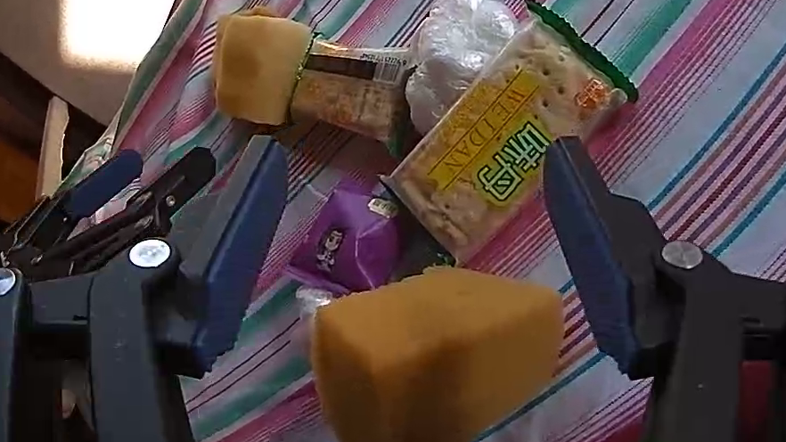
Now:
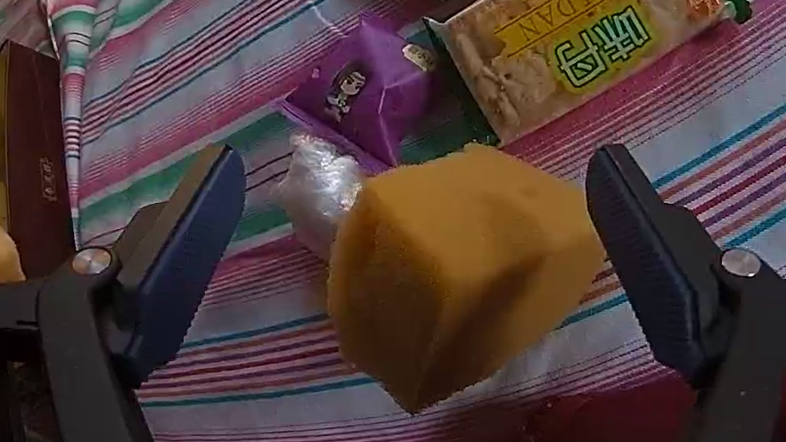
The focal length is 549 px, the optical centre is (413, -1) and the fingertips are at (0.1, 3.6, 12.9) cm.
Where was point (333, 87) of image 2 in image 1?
[319, 247]
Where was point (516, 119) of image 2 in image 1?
[464, 239]
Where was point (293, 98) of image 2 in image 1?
[294, 262]
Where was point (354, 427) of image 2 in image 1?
out of view
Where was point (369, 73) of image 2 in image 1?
[345, 229]
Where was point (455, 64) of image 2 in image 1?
[407, 206]
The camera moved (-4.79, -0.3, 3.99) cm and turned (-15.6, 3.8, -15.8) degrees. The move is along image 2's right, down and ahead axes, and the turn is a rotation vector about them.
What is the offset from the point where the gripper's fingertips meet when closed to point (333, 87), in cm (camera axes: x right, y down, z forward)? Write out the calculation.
Same point in image 1: (319, 247)
Lens distortion: too large to triangulate
Estimated depth ≈ 20.4 cm
Right of the camera = (x - centre x) × depth / focal length = (333 - 413) × 20.4 / 549 = -3.0 cm
Down from the camera = (y - centre y) × depth / focal length = (87 - (-1)) × 20.4 / 549 = 3.3 cm
From the fingertips = (right, down, depth) - fingertips = (-3.0, 3.3, 20.4) - (0.1, 3.6, 12.9) = (-3.1, -0.3, 7.5) cm
Between the fingers? no
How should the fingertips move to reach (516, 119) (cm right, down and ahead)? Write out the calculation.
Same point in image 1: (464, 239)
Lens distortion: large, but it has little effect on this depth
Without the rotation = (464, 239) rotated by (15.6, -3.8, 15.8) degrees = (383, 77)
Disparity in x = 383 - 516 = -133 px
Pixels from centre = 383 - 413 = -30 px
Depth = (focal length × move right - pixels from centre × move ahead) / disparity = (549 × (-4.79) - (-30) × 3.99) / (-133) = (-2629.71 - (-119.7)) / (-133) = -2510.01 / (-133) = 18.9 cm
Right of the camera ≈ 3.6 cm
Down from the camera ≈ 4.3 cm
From the fingertips = (right, down, depth) - fingertips = (3.6, 4.3, 18.9) - (0.1, 3.6, 12.9) = (3.5, 0.7, 6.0) cm
Between the fingers? no
